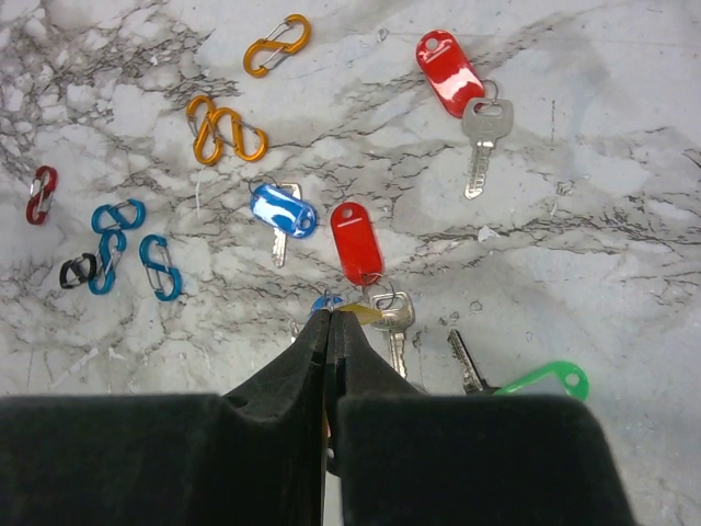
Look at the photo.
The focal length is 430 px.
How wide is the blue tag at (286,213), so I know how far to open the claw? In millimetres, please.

20 millimetres.

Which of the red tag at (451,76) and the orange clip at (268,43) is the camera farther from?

The orange clip.

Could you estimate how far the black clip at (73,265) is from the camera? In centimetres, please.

33.1 centimetres.

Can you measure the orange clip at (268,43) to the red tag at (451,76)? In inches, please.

5.0 inches.

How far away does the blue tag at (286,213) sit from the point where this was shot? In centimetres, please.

26.2 centimetres.

